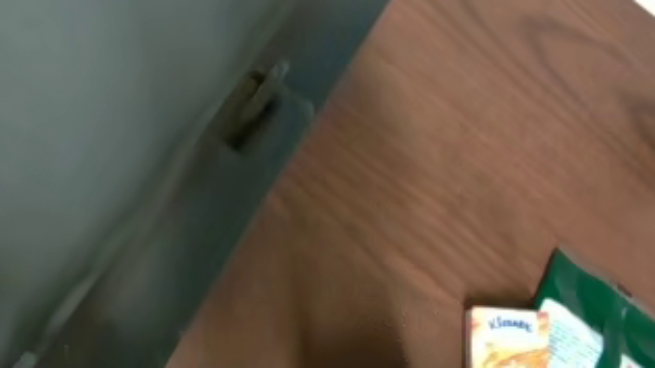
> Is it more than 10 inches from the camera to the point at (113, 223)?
Yes.
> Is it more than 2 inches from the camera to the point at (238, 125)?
Yes.
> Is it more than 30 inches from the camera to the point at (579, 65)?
No.
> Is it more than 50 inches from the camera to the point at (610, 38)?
No.
